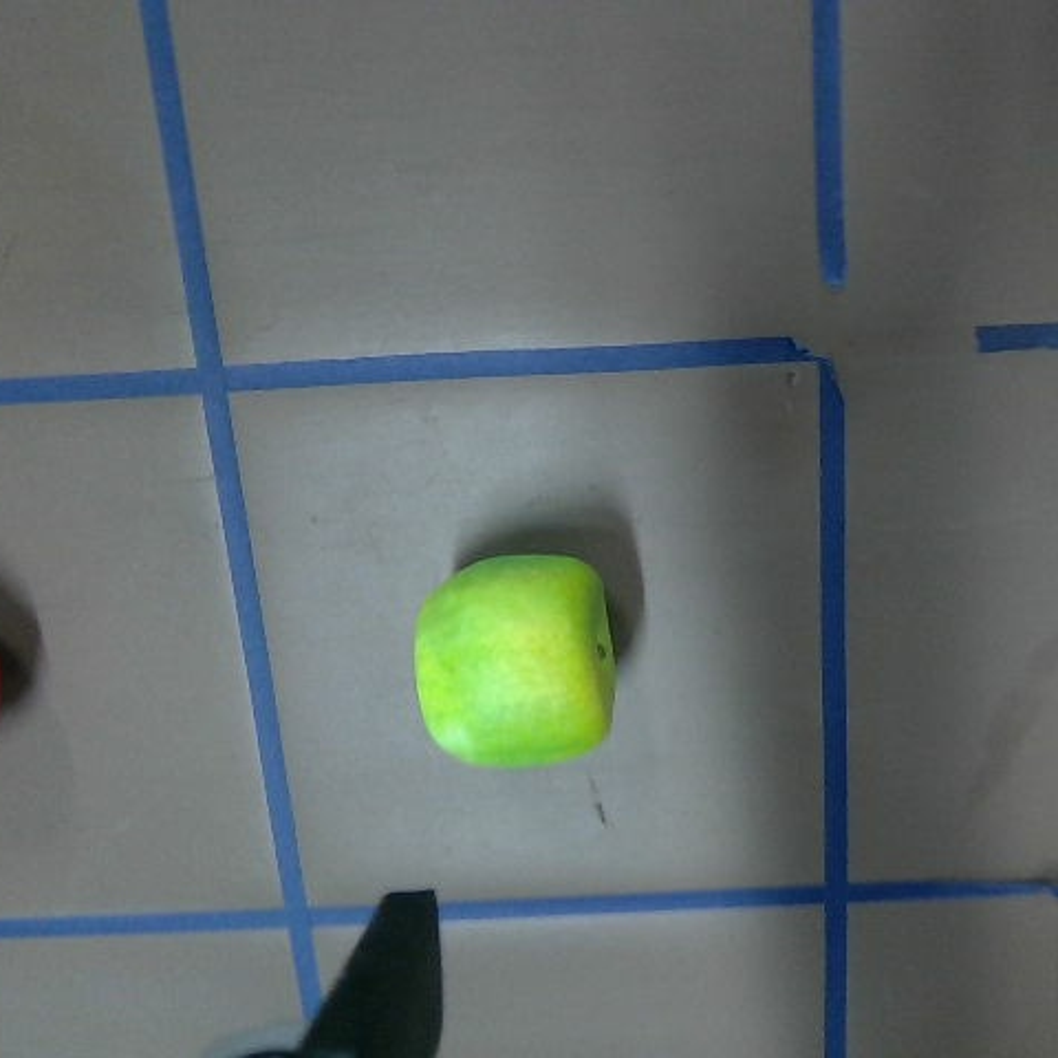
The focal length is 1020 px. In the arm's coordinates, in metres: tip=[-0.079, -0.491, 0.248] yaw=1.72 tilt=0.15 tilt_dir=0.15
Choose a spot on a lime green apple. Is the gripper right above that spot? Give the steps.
Lime green apple: pixel (512, 651)
Spot straight below the gripper: (708, 515)
Offset right in the image ≈ -0.069 m
Offset up in the image ≈ -0.030 m
Image right, in the arm's axes = (cos(yaw), sin(yaw)) = (cos(1.72), sin(1.72)) = (-0.149, 0.989)
Image up, in the arm's axes = (-sin(yaw), cos(yaw)) = (-0.989, -0.149)
Move = offset right * image right + offset up * image up = -0.069 * (-0.149, 0.989) + (-0.030) * (-0.989, -0.149) = (0.040, -0.064) m
Goal = tip + move = (-0.079, -0.491) + (0.040, -0.064) = (-0.039, -0.555) m
Length of the move = sqrt(0.040^2 + (-0.064)^2) = 0.075 m
Lined up (within 0.02 m)? 0.075 >= 0.02, so no
